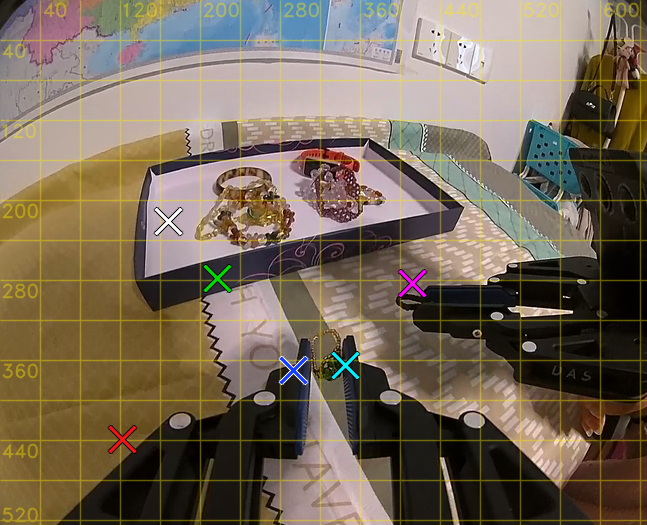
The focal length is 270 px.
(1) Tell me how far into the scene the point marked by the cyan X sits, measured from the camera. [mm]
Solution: 104
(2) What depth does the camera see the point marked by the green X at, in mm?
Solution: 171
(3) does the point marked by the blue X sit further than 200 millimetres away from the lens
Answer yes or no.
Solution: No.
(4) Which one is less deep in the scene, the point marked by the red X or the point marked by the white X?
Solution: point marked by the red X
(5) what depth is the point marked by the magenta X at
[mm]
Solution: 210
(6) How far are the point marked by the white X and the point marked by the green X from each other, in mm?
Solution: 108
